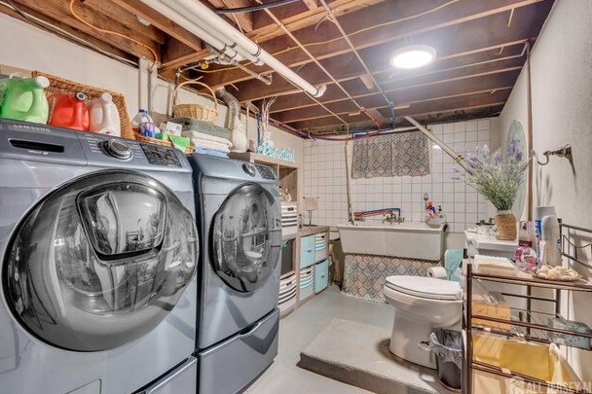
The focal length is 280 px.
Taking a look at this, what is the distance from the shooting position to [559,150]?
124 centimetres

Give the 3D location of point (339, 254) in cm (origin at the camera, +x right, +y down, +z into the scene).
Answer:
(61, 80, 383)

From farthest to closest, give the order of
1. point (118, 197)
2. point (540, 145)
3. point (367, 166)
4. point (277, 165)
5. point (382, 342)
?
1. point (367, 166)
2. point (277, 165)
3. point (382, 342)
4. point (540, 145)
5. point (118, 197)

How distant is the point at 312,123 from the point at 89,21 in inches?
100

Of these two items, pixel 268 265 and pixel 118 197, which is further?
pixel 268 265

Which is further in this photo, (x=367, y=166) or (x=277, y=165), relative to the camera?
(x=367, y=166)

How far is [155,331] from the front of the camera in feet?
3.51

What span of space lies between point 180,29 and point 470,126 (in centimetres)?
310

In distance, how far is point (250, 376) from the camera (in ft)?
5.19

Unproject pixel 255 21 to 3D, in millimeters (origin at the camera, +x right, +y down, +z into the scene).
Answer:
(-248, -1084, 1718)

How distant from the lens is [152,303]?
3.36 ft

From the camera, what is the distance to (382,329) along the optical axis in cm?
225

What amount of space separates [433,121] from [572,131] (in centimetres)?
234

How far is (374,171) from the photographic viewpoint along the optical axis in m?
3.65

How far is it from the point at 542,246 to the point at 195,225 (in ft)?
4.89

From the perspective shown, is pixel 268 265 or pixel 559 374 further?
pixel 268 265

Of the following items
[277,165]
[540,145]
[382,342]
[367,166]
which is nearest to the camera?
[540,145]

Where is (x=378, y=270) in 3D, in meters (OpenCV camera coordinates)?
(0.98, 0.88, 3.26)

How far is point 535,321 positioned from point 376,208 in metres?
2.32

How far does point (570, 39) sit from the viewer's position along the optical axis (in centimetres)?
120

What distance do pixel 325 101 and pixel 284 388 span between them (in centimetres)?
251

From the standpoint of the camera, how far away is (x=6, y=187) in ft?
2.37

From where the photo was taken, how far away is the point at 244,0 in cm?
158
